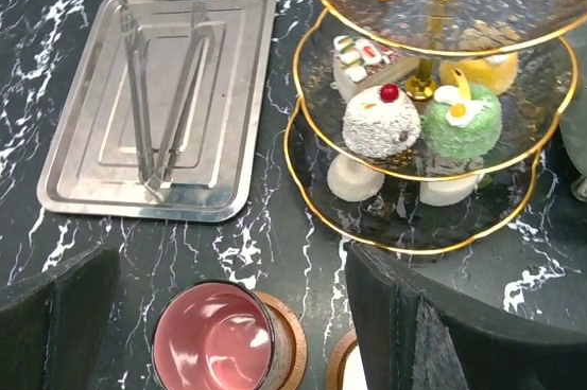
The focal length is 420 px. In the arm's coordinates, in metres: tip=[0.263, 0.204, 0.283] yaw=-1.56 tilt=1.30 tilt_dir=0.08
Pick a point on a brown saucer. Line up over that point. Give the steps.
Brown saucer: pixel (290, 321)
Where the gripper would land: (303, 333)
Gap right in the picture ≈ -0.011 m
Gap up in the picture ≈ 0.011 m
Picture right, in the arm's axes = (cos(yaw), sin(yaw)) = (cos(-1.56), sin(-1.56)) = (0.011, -1.000)
Picture up, in the arm's axes = (-sin(yaw), cos(yaw)) = (1.000, 0.011)
Move = gap right × picture right + gap up × picture up = -0.011 × (0.011, -1.000) + 0.011 × (1.000, 0.011) = (0.011, 0.011) m
Target = tip + move = (0.263, 0.204) + (0.011, 0.011) = (0.274, 0.215) m
Distance to move = √(0.011² + 0.011²) = 0.016 m
Already lined up (within 0.02 m)? 0.016 < 0.02, so yes
